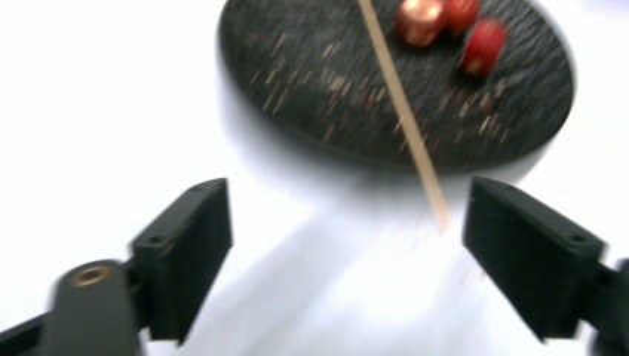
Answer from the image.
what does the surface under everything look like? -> it's a bright, plain white surface, a bit shiny with soft shadows on it.
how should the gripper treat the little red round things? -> grip them gently and slowly, since they could roll away or get squashed.
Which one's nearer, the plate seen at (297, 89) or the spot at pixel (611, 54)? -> the plate seen at (297, 89)
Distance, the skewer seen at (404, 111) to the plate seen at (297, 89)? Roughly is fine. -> Roughly 6 cm in a straight line.
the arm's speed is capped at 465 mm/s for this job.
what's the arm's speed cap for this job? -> the arm's speed is capped at 465 mm/s.
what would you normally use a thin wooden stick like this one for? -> it's normally used to thread pieces of food together for grilling or serving.
